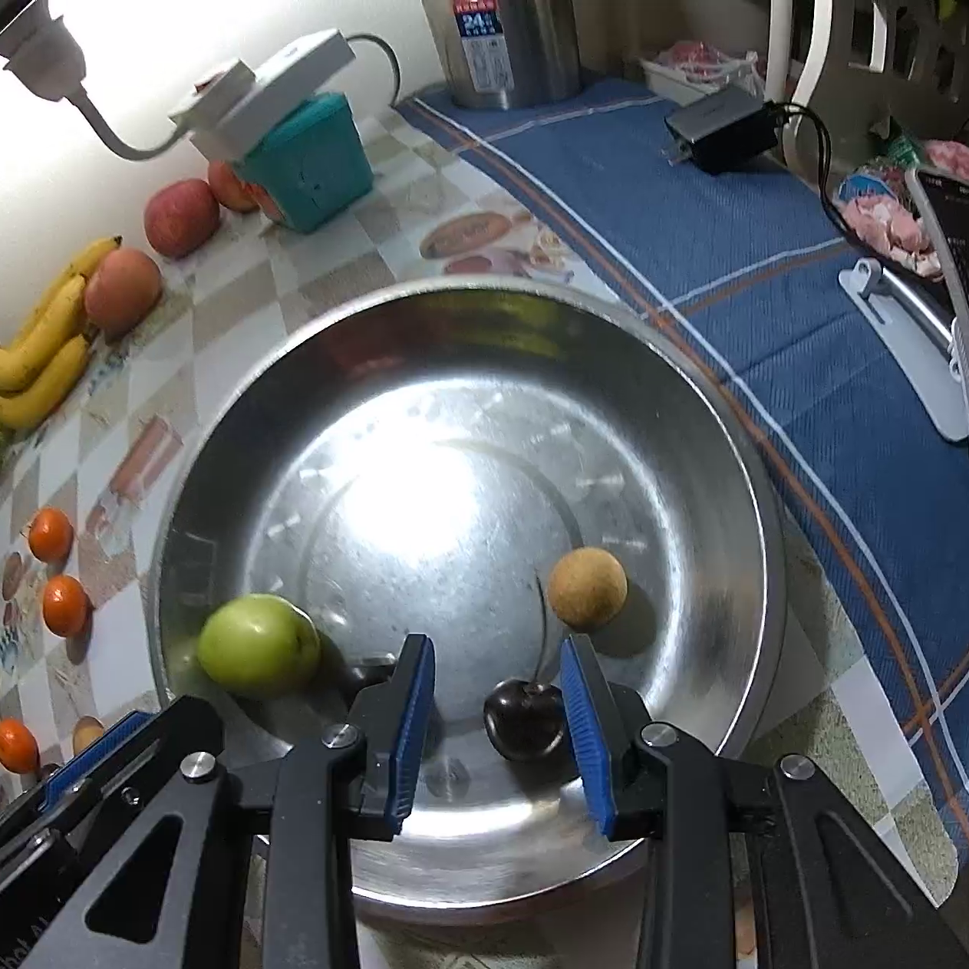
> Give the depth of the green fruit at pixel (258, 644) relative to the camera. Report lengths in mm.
I'd estimate 141 millimeters.
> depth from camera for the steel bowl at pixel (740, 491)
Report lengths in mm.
It's roughly 132 millimeters from the lens.
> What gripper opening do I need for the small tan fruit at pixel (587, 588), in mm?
My estimate is 26 millimeters.
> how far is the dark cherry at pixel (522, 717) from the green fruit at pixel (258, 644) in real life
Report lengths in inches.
Roughly 3.5 inches in a straight line.
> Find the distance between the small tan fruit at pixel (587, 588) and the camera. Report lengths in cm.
That's 13.9 centimeters.
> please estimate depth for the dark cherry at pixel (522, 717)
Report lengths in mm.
I'd say 133 millimeters.
